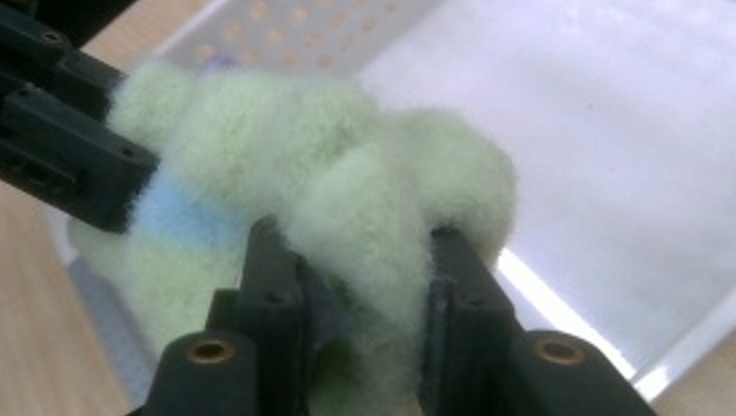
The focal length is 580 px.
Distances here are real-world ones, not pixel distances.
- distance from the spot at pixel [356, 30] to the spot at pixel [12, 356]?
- about 9.5 inches
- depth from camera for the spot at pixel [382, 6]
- about 11.4 inches
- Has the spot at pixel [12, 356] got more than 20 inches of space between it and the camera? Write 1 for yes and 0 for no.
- 0
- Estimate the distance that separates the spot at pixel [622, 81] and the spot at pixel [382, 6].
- about 4.5 inches
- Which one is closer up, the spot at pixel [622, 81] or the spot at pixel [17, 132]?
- the spot at pixel [17, 132]
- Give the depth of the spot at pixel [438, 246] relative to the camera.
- about 3.4 inches
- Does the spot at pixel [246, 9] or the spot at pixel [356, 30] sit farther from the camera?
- the spot at pixel [356, 30]
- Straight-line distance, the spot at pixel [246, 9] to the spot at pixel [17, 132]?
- about 5.4 inches
